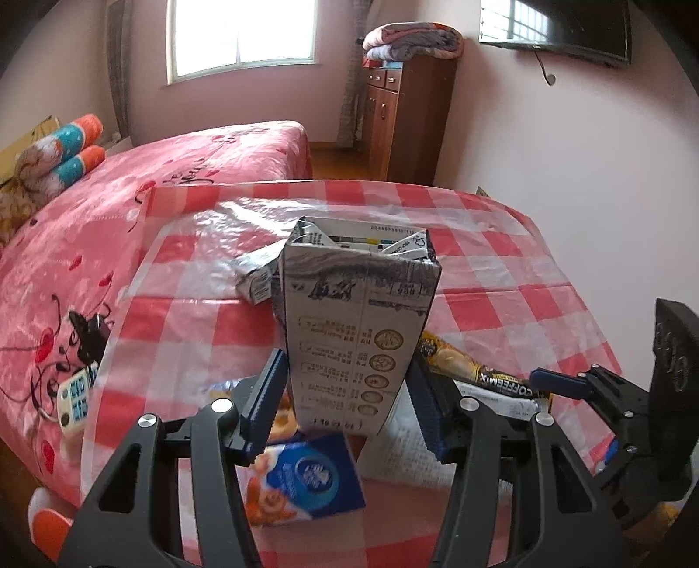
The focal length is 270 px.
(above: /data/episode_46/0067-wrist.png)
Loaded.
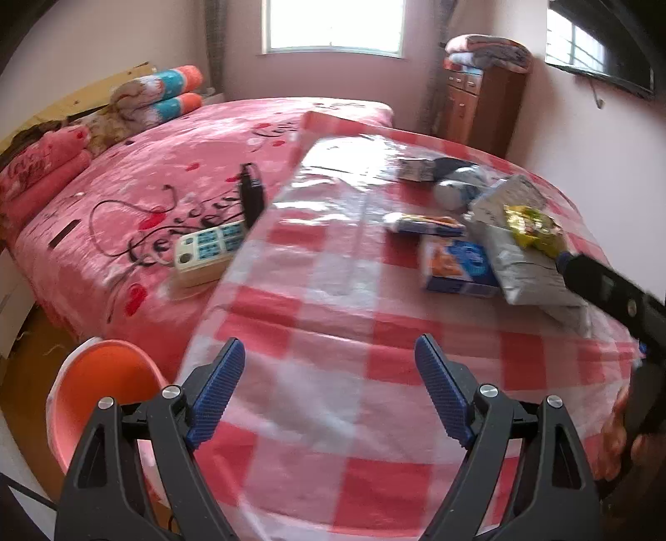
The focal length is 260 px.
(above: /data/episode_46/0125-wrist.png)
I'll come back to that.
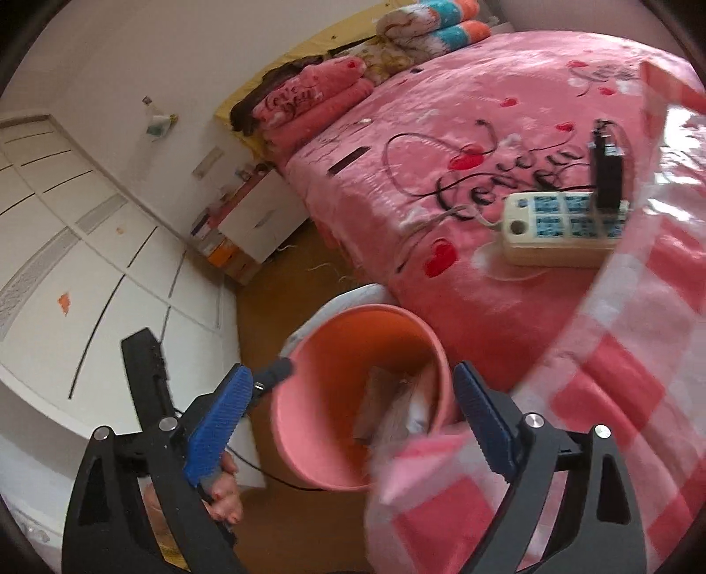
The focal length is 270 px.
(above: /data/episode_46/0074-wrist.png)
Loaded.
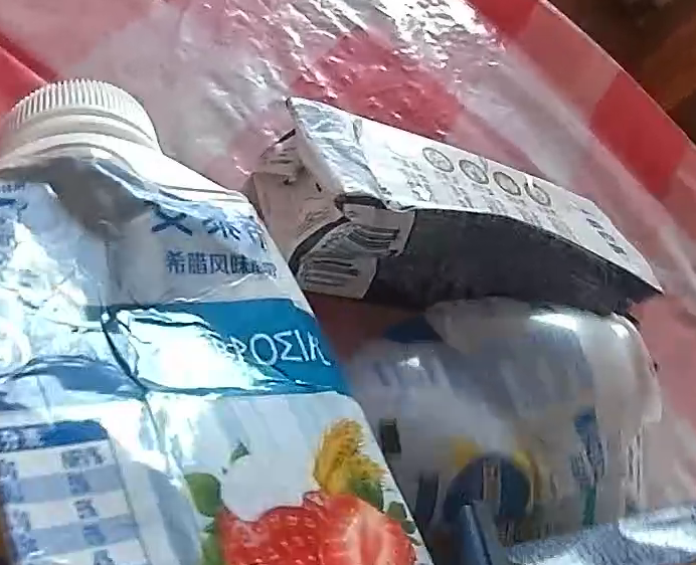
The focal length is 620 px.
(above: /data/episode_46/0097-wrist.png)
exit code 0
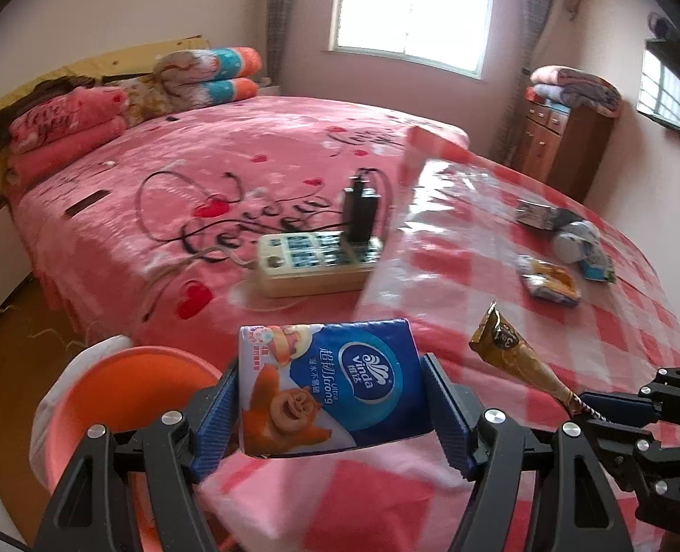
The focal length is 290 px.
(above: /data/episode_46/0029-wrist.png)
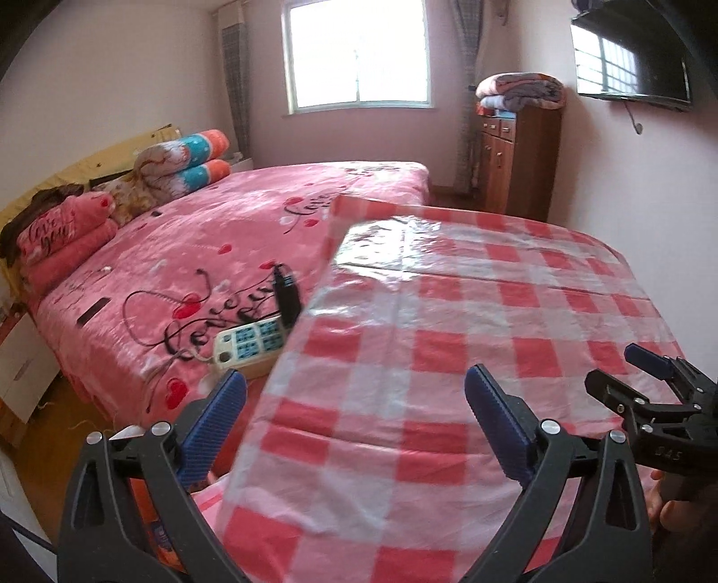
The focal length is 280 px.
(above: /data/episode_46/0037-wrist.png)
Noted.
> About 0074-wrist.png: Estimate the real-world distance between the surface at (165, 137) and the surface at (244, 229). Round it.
94 cm
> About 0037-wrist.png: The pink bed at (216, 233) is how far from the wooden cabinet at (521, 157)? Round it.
158 cm
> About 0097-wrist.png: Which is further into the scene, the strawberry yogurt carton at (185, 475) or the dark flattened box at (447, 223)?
The dark flattened box
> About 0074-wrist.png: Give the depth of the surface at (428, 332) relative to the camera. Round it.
25 cm
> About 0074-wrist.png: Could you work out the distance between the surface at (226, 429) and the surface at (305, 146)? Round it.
142 cm
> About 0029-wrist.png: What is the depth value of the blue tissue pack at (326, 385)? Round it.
10 cm
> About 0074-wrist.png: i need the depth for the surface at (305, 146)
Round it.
124 cm
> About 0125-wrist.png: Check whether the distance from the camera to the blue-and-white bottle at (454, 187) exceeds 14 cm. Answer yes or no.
Yes
